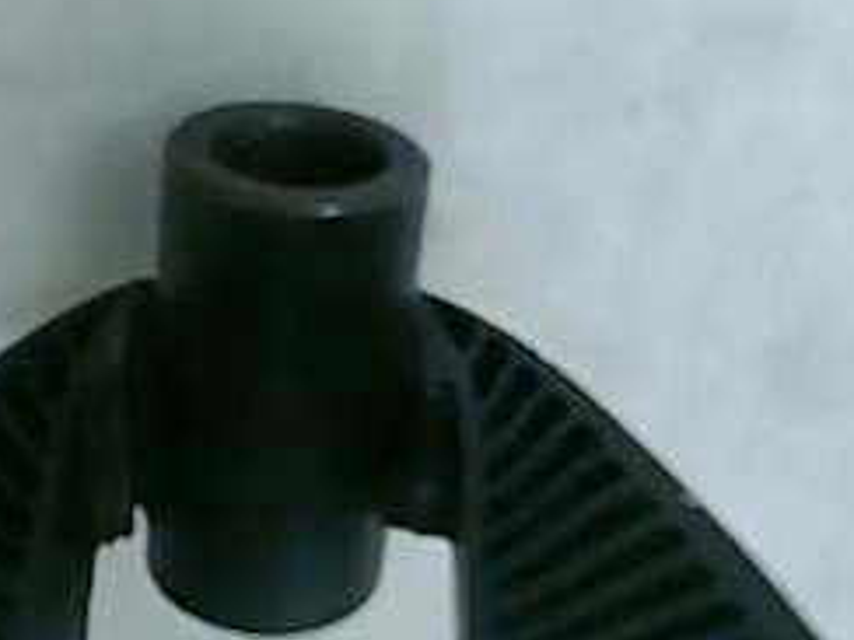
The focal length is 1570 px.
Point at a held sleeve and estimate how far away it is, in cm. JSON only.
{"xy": [288, 222], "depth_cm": 11.4}
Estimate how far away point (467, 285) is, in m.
0.137
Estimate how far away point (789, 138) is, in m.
0.130
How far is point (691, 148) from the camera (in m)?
0.130
